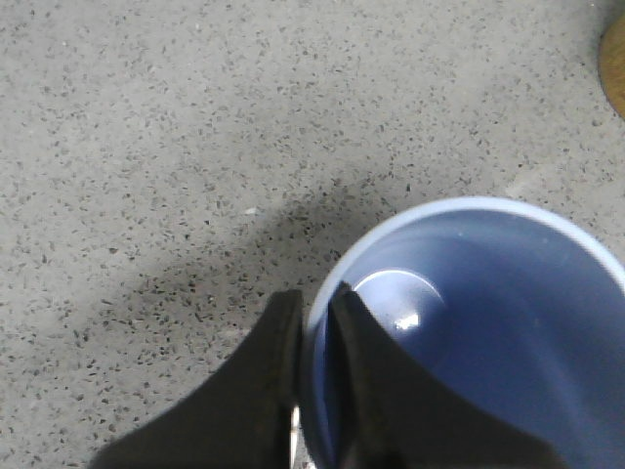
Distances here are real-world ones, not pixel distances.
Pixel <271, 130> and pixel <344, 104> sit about 3.7 cm from each other.
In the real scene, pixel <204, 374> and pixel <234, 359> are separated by 12.4 cm, point to point.
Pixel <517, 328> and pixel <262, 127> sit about 13.7 cm from each other.
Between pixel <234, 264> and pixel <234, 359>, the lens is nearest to pixel <234, 359>.
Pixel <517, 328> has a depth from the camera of 15.5 cm.
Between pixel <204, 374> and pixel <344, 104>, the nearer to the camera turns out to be pixel <204, 374>.
